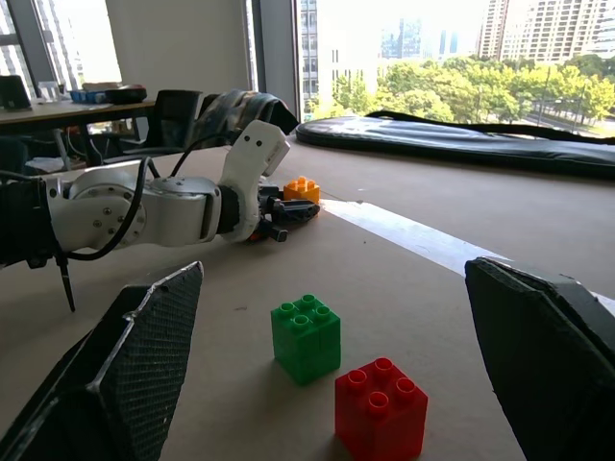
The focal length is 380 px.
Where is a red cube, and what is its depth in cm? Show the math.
Position in the image: (381, 407)
Edges: (335, 409), (426, 409)
Size in the image = 426 - 335 = 91 px
Actual size ≈ 4.1 cm
Depth = focal length × actual size / size in the image = 380 × 4.1 / 91 = 17.1 cm
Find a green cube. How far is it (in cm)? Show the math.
Position in the image: (306, 327)
Edges: (290, 302), (324, 373)
Size in the image = √((324 - 290)² + (373 - 302)²) = 79 px
Actual size ≈ 4.6 cm
Depth = focal length × actual size / size in the image = 380 × 4.6 / 79 = 22.1 cm
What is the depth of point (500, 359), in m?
0.082
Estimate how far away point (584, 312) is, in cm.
6.5
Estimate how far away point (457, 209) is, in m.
0.460
